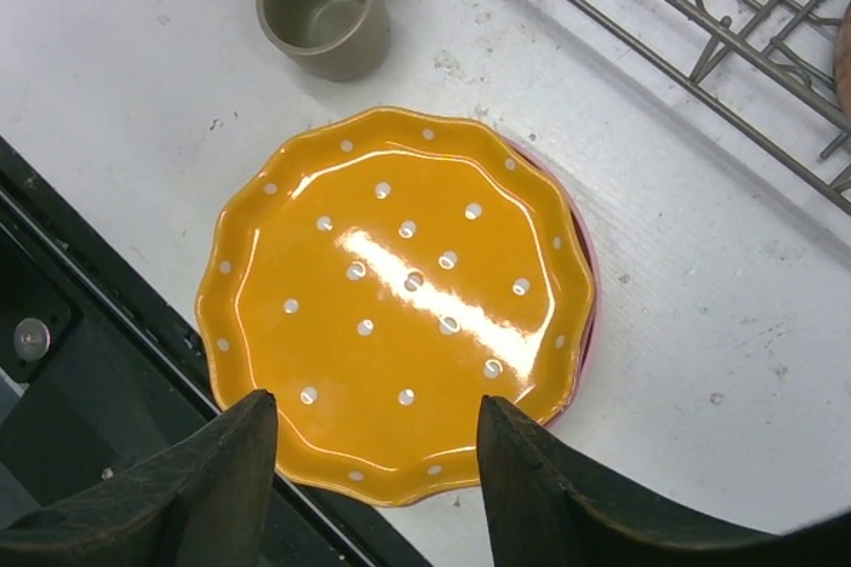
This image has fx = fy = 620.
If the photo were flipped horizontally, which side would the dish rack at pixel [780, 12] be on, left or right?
left
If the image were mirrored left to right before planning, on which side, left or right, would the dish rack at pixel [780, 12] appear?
left
